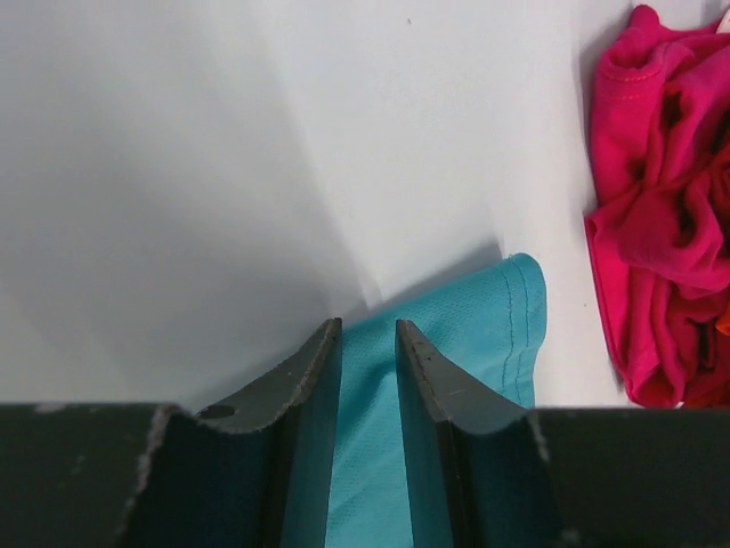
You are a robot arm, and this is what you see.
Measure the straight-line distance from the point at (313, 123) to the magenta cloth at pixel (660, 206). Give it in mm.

173 mm.

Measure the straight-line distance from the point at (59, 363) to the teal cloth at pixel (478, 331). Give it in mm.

137 mm.

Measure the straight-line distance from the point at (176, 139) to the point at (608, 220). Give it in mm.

197 mm.

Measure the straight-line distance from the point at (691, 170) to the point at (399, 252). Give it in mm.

167 mm.

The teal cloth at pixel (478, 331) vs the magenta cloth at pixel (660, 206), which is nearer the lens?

The teal cloth.

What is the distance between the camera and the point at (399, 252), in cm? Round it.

16 cm.

